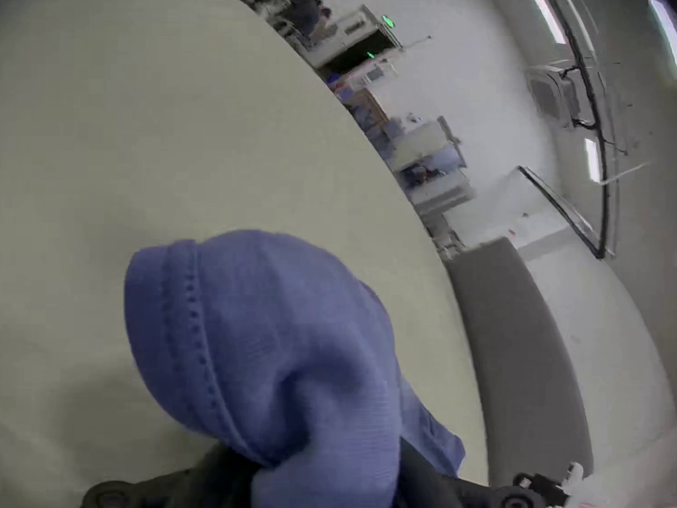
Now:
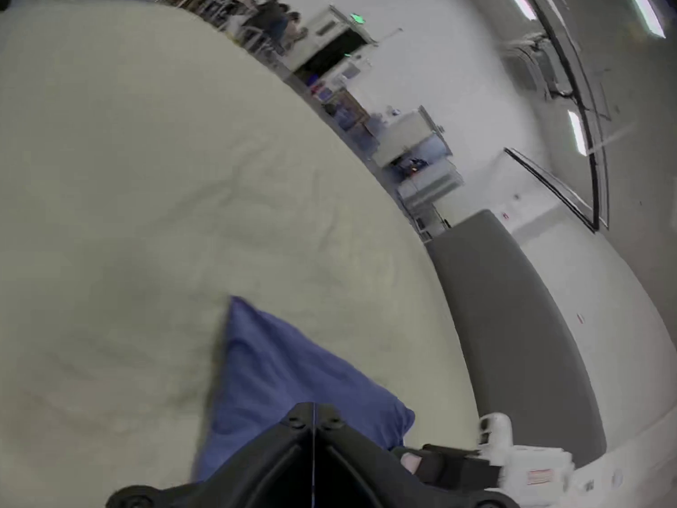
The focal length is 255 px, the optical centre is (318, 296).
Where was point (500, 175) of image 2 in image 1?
[511, 192]
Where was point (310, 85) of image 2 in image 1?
[330, 82]
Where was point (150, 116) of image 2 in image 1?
[255, 144]
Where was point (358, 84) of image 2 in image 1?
[380, 87]
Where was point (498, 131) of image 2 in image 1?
[514, 150]
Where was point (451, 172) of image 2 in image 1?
[463, 184]
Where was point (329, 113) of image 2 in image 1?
[351, 113]
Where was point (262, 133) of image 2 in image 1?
[334, 162]
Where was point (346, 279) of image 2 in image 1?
[405, 318]
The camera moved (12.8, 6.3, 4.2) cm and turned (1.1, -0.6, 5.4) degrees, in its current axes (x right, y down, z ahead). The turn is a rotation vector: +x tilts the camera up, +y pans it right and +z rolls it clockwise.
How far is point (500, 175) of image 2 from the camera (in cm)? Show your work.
Match in image 1: (511, 192)
Lens distortion: too large to triangulate
Depth by eye ≈ 625.3 cm
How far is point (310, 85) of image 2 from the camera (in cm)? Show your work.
Match in image 1: (330, 82)
Lens distortion: too large to triangulate
Depth by eye ≈ 530.3 cm
